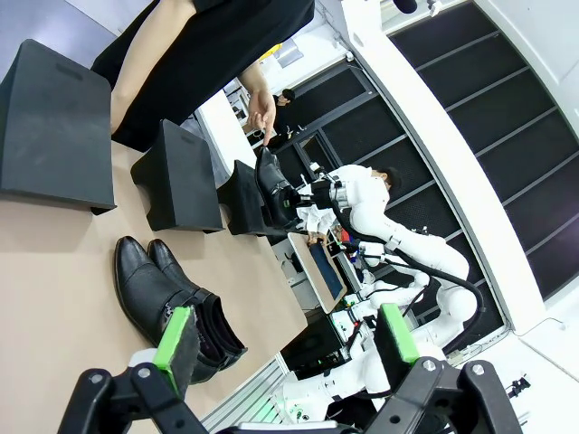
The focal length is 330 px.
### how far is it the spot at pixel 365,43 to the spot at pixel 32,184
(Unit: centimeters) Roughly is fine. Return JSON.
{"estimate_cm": 546}

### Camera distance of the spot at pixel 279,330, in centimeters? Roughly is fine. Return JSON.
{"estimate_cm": 97}

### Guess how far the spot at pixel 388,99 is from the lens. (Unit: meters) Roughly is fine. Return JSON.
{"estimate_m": 4.67}

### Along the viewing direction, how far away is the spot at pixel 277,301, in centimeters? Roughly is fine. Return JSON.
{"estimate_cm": 108}

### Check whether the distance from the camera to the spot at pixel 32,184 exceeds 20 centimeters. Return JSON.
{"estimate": true}

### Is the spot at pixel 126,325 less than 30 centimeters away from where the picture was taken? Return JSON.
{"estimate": false}

